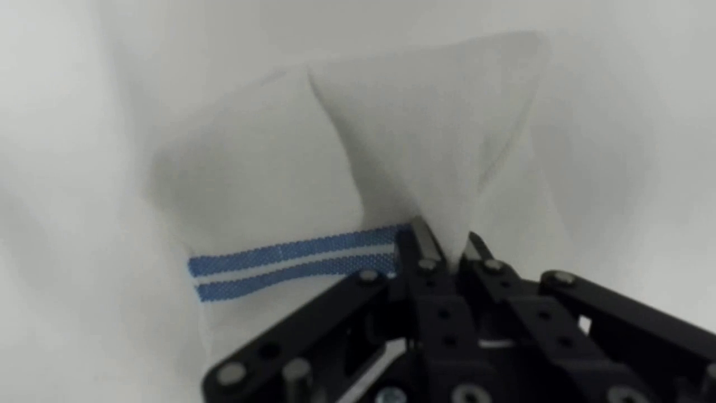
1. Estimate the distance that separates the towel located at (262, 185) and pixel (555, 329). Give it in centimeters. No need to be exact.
11 centimeters
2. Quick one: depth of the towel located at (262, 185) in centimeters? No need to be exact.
16 centimeters
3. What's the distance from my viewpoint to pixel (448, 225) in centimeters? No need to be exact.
15 centimeters
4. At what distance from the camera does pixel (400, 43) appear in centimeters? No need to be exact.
16 centimeters
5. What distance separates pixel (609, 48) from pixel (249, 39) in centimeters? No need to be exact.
15 centimeters
